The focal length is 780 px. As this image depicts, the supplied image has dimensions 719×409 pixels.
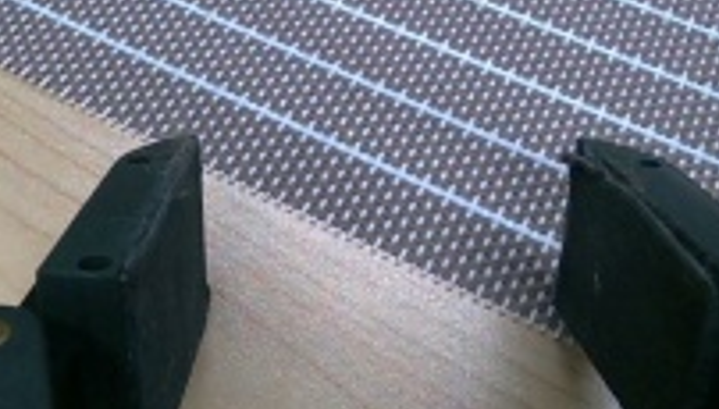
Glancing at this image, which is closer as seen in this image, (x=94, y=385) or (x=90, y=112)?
(x=94, y=385)

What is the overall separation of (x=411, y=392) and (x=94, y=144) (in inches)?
2.38

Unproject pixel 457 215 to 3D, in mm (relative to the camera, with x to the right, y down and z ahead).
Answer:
(14, 1, 116)

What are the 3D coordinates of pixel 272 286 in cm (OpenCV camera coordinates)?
(-1.2, 1.1, 10.9)

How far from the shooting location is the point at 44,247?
0.109m

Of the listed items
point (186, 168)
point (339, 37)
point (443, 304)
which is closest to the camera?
point (186, 168)

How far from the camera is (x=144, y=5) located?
0.428ft

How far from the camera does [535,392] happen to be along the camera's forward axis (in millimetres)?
104

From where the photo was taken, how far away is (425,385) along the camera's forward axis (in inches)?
4.08

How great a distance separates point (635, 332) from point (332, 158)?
5.4cm

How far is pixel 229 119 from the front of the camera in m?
0.121

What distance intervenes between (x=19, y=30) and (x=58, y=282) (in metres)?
0.078

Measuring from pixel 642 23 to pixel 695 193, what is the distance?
0.205ft

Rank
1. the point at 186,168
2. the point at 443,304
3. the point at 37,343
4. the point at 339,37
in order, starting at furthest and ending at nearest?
the point at 339,37 > the point at 443,304 > the point at 186,168 > the point at 37,343

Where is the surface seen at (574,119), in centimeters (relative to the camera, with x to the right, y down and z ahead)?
(3.4, -1.4, 12.5)

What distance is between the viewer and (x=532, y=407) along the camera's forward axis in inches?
4.07

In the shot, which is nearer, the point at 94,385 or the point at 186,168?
the point at 94,385

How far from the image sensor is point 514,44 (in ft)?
0.430

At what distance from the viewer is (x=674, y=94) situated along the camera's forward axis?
128 millimetres

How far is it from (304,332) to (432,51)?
2.08 inches

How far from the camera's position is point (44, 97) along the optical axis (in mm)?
121

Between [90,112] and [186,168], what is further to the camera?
[90,112]

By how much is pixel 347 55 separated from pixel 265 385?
0.184 feet
